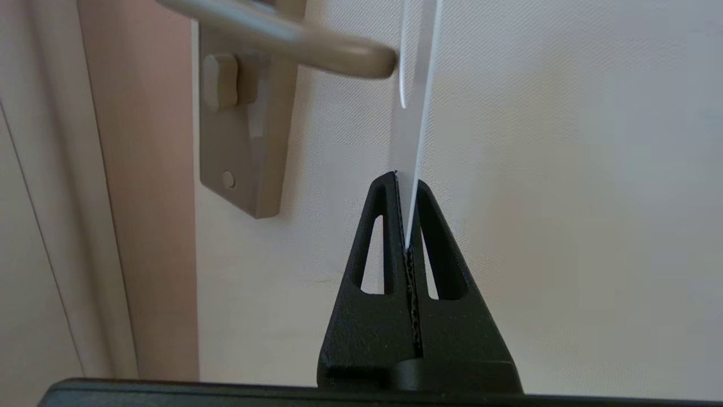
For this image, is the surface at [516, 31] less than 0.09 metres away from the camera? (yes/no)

no

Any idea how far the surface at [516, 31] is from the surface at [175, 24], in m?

0.323 metres

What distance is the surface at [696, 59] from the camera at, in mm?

121 millimetres

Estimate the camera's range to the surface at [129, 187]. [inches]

21.8 inches

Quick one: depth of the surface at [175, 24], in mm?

340 millimetres

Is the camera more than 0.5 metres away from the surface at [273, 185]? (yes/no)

no

